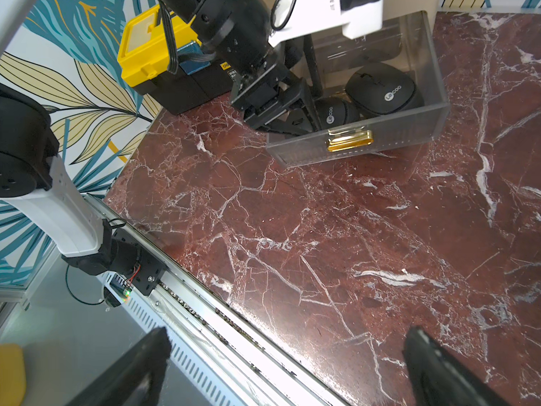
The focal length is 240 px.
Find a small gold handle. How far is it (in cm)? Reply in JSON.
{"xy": [360, 138], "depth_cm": 26.2}
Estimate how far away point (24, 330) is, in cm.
61.5
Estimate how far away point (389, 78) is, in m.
0.281
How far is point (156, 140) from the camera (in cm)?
70.1
